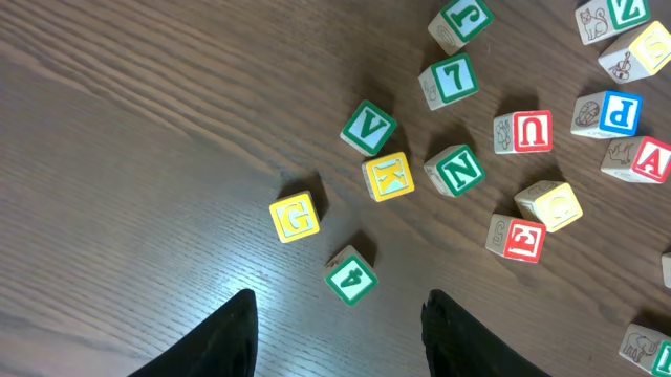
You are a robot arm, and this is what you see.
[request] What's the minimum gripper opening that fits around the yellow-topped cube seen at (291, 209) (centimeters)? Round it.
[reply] 3
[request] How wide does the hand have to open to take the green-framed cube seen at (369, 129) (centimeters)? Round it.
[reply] 3
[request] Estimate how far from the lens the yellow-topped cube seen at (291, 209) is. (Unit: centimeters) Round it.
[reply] 25
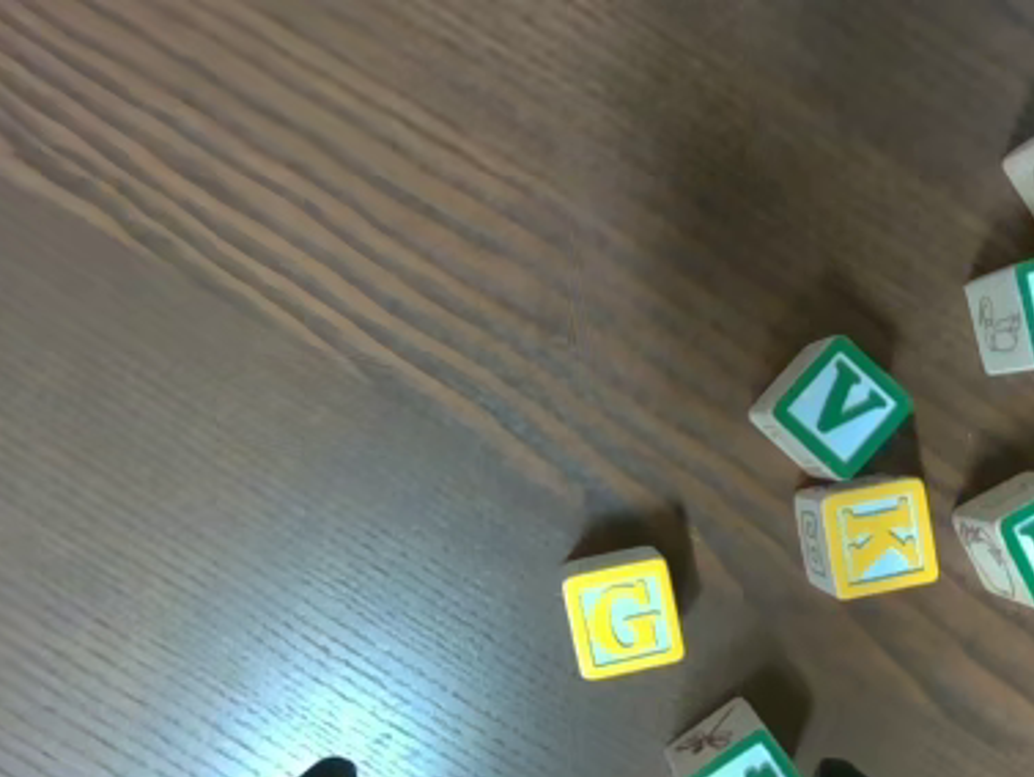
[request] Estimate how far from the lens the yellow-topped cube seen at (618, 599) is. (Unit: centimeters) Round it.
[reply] 25
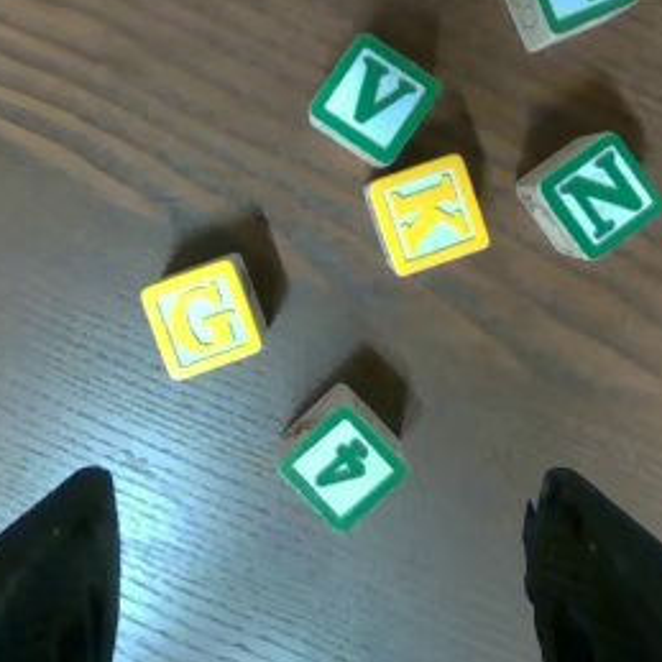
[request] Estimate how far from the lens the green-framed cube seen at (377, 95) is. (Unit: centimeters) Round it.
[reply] 25
